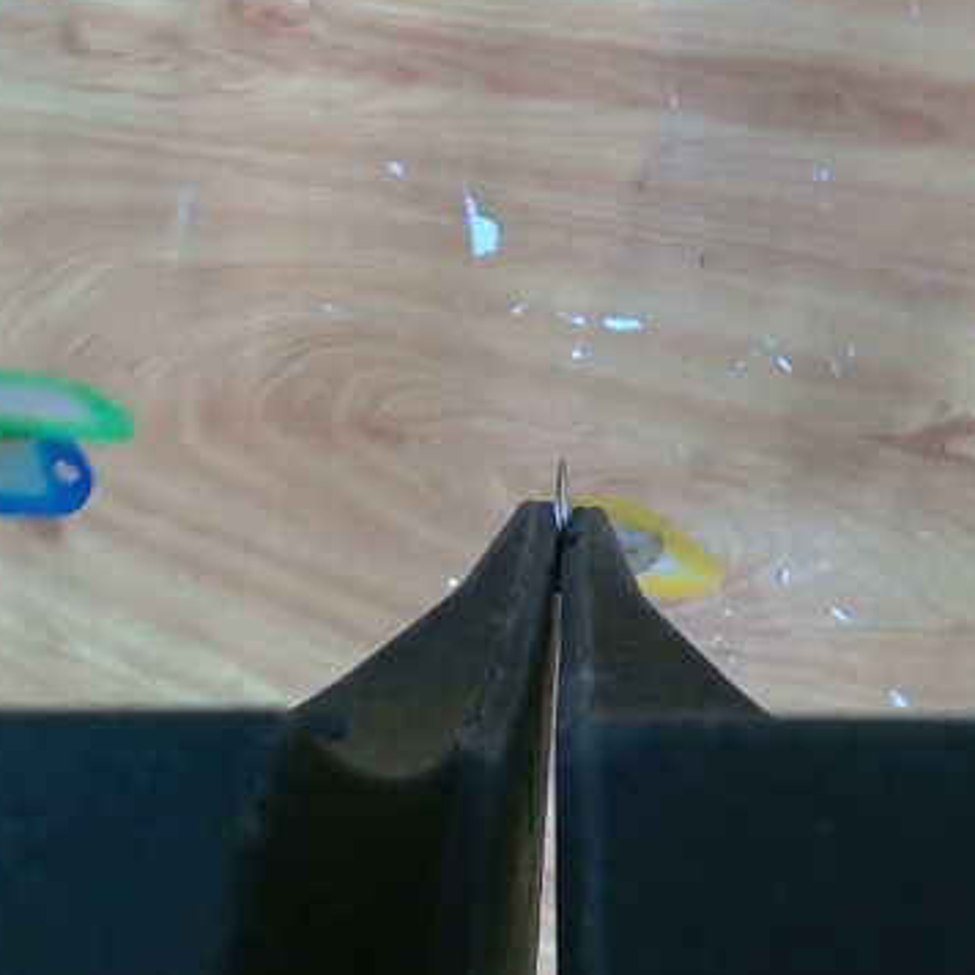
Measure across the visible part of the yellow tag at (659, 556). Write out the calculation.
True size ≈ 3.0 cm
Opposite edges: (604, 501), (699, 596)
Size in pixels = sqrt((699 - 604)^2 + (596 - 501)^2) = 134 px
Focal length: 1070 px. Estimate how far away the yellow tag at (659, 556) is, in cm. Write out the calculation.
Distance from the camera = focal length * true size / size in pixels = 1070 * 3.0 / 134 = 24.0 cm
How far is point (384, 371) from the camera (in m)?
0.268
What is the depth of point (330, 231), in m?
0.271
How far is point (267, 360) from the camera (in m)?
0.282
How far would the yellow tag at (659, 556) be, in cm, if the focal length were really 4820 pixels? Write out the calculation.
Distance from the camera = focal length * true size / size in pixels = 4820 * 3.0 / 134 = 107.9 cm
